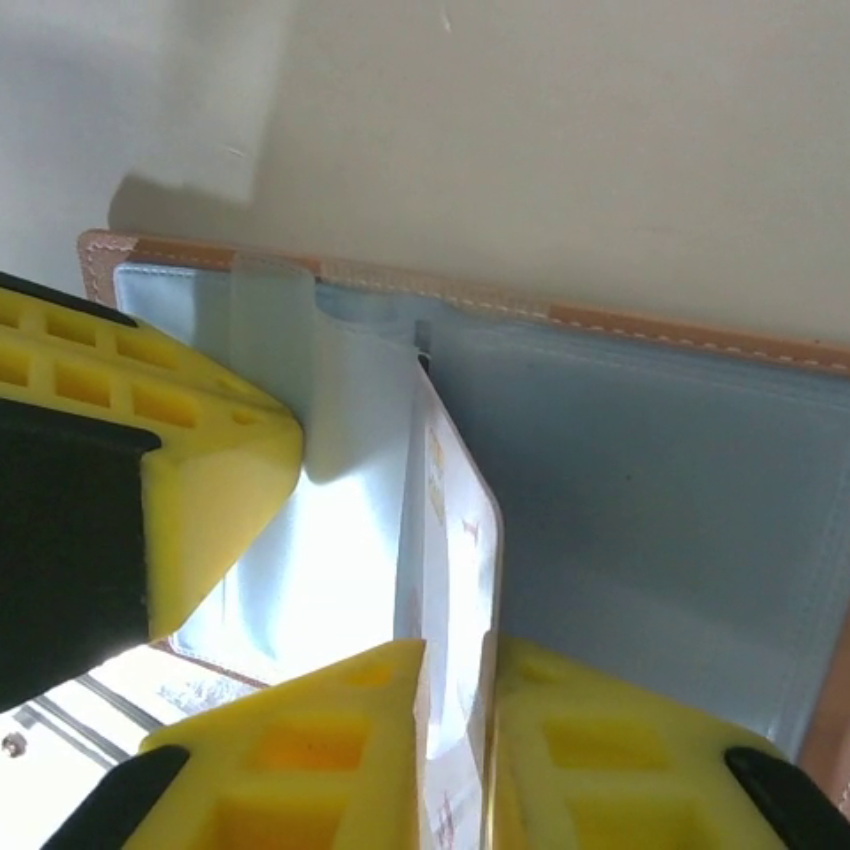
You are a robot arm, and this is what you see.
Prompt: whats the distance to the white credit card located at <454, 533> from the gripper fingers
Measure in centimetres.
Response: 2.1 centimetres

